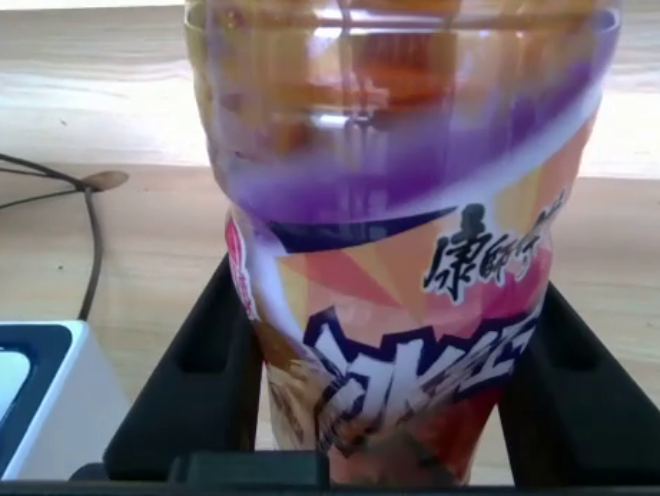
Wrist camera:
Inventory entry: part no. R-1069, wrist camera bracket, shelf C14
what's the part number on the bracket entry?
The part number is R-1069.

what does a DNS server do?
Translates domain names into IP addresses

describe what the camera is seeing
A close-up of a plastic drink bottle with a colourful purple, orange and pink label between black gripper fingers, with a light wood surface, a dark cable and part of a white and dark device behind it.

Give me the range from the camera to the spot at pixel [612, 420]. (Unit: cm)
6.9

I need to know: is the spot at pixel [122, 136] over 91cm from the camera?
No

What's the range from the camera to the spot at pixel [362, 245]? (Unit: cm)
6.7

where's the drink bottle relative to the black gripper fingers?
The bottle is between the two black gripper fingers.

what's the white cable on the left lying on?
The cable is black, and it's on a wooden surface.

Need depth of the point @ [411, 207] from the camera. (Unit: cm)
6.4

